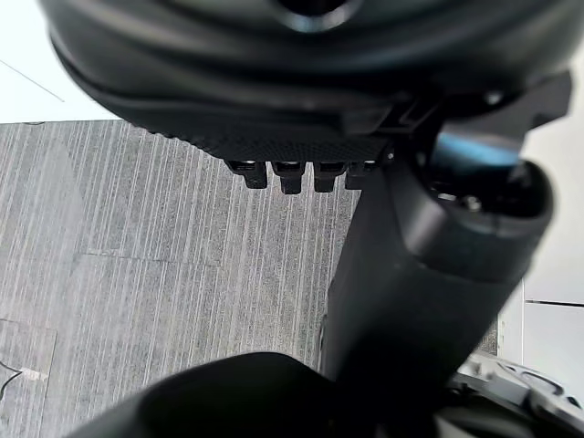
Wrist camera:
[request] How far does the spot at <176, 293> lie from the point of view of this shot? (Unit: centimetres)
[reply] ~70.3 cm.
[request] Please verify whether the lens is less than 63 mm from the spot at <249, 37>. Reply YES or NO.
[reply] YES.
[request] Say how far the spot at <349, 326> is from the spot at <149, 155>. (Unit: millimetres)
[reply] ~893 mm.
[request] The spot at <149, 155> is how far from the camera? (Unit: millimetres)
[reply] ~786 mm.
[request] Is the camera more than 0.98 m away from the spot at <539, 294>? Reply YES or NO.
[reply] NO.
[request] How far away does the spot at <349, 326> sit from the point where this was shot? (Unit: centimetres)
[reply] ~6.5 cm.
